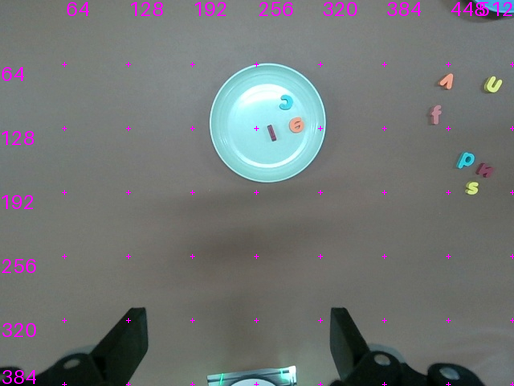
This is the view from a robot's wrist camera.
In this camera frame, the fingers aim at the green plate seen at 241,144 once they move up.
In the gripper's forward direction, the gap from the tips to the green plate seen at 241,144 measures 0.402 meters.
